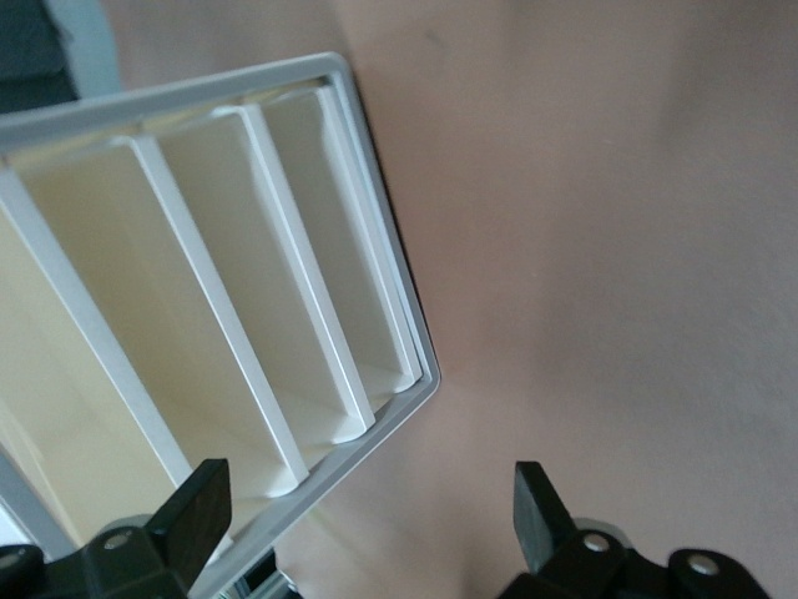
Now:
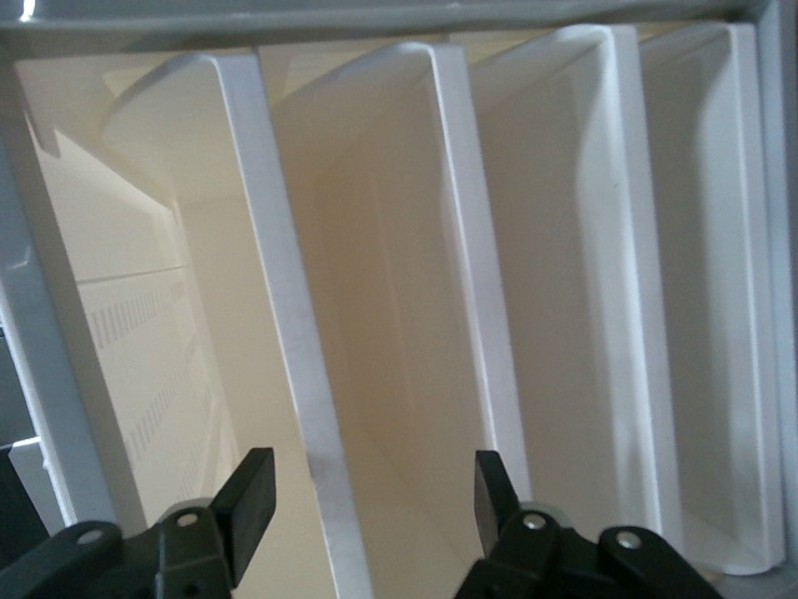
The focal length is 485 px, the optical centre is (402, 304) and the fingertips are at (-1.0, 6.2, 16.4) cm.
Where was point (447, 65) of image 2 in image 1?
[147, 151]
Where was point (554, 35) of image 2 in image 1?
[210, 113]
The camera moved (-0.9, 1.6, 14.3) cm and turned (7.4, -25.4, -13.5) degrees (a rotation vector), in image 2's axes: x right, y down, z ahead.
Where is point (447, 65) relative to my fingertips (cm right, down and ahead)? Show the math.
Match in image 1: (147, 151)
Lens distortion: small
With the camera's turn undone = (147, 151) rotated by (-7.4, 25.4, 13.5) degrees = (414, 205)
Parallax in y = 205 - 65 = 140 px
Pixels from centre = 205 - 304 = -99 px
Depth = (focal length * move down - pixels from centre * move ahead) / parallax = (485 * 1.6 - (-99) * 14.3) / 140 = (776 - (-1415.7)) / 140 = 2191.7 / 140 = 15.7 cm
Right of the camera = (x - centre x) * depth / focal length = (447 - 402) * 15.7 / 485 = 1.5 cm
Down from the camera = (y - centre y) * depth / focal length = (65 - 304) * 15.7 / 485 = -7.7 cm
From the fingertips = (right, down, depth) - fingertips = (1.5, -7.7, 15.7) - (-1.0, 6.2, 16.4) = (2.5, -13.9, -0.7) cm
Would closing now pinch that exact spot? no
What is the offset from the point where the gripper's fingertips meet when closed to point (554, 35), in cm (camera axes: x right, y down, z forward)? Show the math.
Match in image 1: (210, 113)
Lens distortion: small
With the camera's turn undone = (210, 113) rotated by (-7.4, 25.4, 13.5) degrees = (473, 179)
Parallax in y = 179 - 35 = 144 px
Pixels from centre = 179 - 304 = -125 px
Depth = (focal length * move down - pixels from centre * move ahead) / parallax = (485 * 1.6 - (-125) * 14.3) / 144 = (776 - (-1787.5)) / 144 = 2563.5 / 144 = 17.8 cm
Right of the camera = (x - centre x) * depth / focal length = (554 - 402) * 17.8 / 485 = 5.6 cm
Down from the camera = (y - centre y) * depth / focal length = (35 - 304) * 17.8 / 485 = -9.9 cm
From the fingertips = (right, down, depth) - fingertips = (5.6, -9.9, 17.8) - (-1.0, 6.2, 16.4) = (6.6, -16.1, 1.4) cm
Would closing now pinch that exact spot? no
